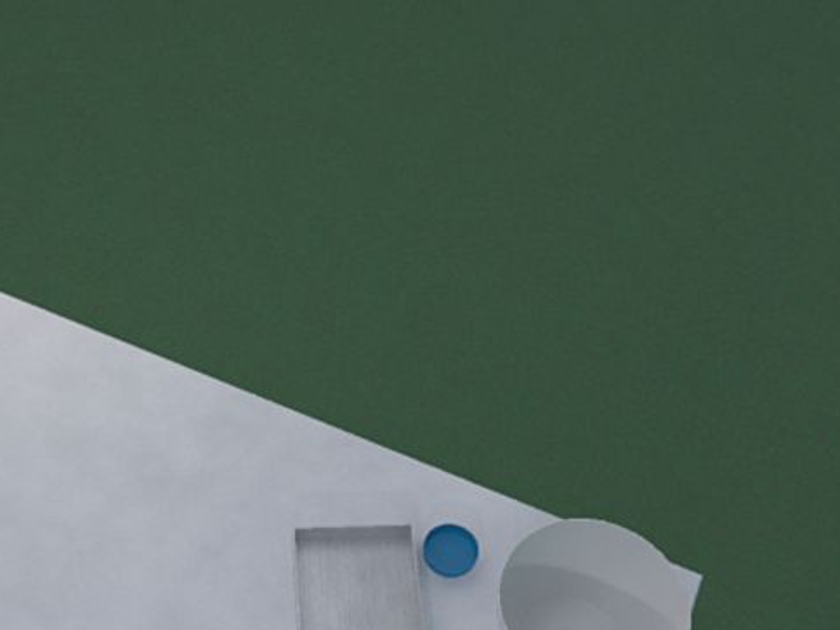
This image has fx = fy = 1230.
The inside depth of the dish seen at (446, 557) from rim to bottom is 1.4 cm.
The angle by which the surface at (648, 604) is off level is 65 deg.
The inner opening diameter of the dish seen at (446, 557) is 5.4 cm.
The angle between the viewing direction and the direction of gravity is 40 deg.
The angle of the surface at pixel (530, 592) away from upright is 33 deg.
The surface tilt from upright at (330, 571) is 90 deg.
